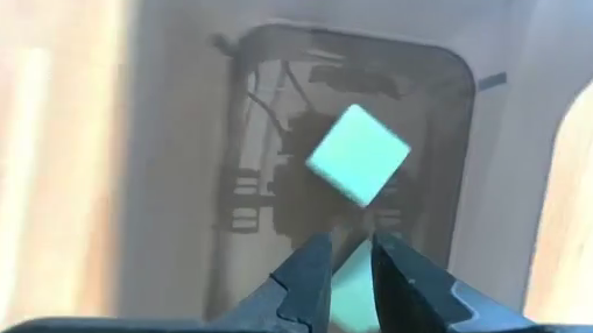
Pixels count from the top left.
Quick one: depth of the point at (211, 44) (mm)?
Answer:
191
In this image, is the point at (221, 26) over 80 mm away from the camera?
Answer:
yes
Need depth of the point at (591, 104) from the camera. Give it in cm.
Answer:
18.9
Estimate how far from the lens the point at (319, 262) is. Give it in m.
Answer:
0.083
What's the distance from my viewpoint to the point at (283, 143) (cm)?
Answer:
19.3
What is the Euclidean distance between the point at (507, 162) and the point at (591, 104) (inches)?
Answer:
2.1
